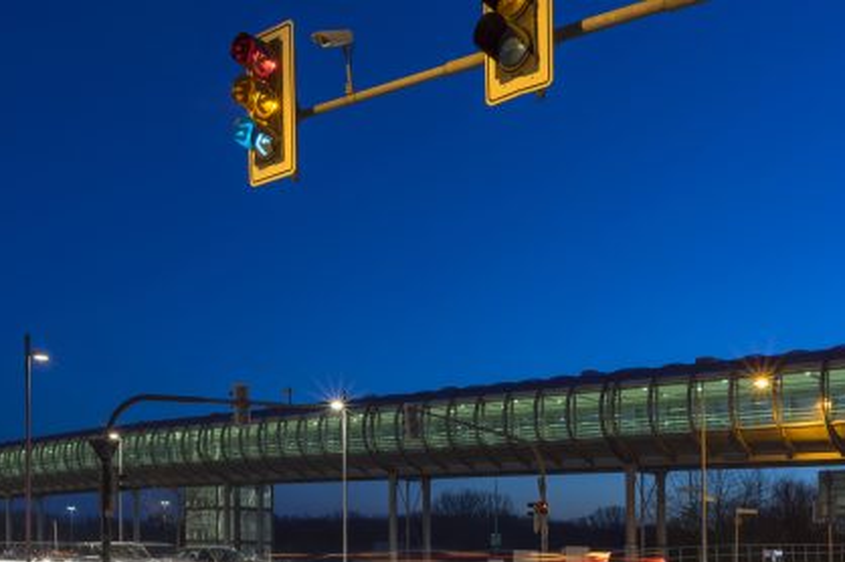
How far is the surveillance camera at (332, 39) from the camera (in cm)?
1030.5
